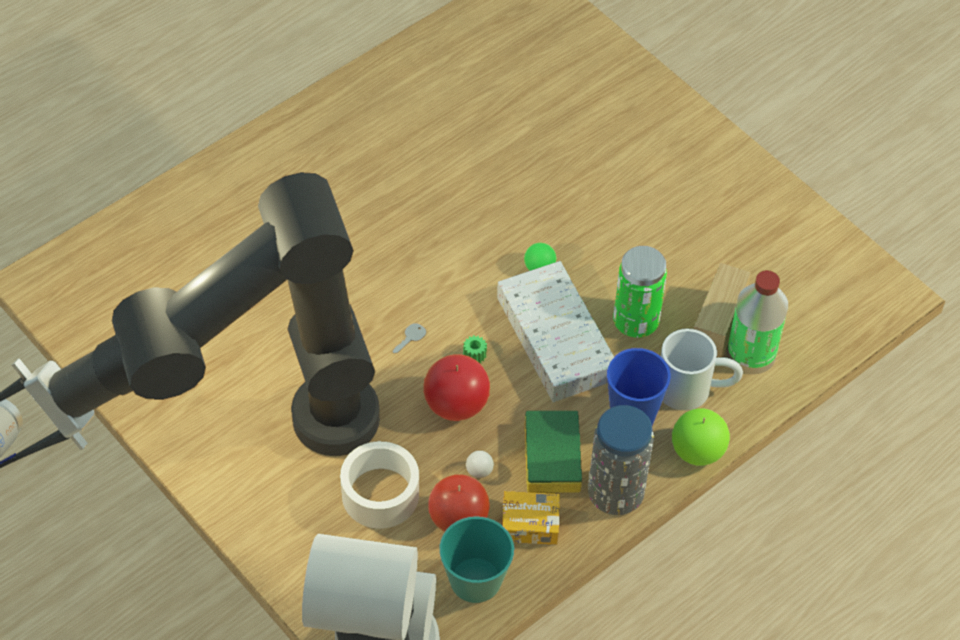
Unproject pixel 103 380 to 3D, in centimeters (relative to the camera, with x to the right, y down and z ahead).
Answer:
(-41.3, 6.6, 225.9)

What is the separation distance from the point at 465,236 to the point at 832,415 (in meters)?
1.075

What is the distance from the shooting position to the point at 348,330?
241.5 centimetres

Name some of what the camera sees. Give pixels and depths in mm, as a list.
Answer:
- jar (640,291): 2597 mm
- mug (693,369): 2655 mm

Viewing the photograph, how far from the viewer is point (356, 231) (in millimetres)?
2780

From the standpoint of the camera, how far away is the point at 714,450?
253.3 cm

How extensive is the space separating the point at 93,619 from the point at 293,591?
0.984 m

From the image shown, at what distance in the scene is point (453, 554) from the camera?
2.462 m

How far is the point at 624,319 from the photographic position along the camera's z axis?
2658 millimetres

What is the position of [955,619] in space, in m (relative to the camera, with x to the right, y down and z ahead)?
(0.778, 0.490, 3.374)

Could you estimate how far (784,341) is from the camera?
8.819ft

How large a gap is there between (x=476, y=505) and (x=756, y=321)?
0.424m

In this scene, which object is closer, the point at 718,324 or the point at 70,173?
the point at 718,324

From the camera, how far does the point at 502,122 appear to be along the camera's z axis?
2897mm

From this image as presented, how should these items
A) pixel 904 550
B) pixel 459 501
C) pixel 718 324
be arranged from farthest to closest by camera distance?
pixel 904 550
pixel 718 324
pixel 459 501

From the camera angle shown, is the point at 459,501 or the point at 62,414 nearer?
the point at 62,414

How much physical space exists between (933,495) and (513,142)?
1108 mm

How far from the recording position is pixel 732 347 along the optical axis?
264.2 centimetres
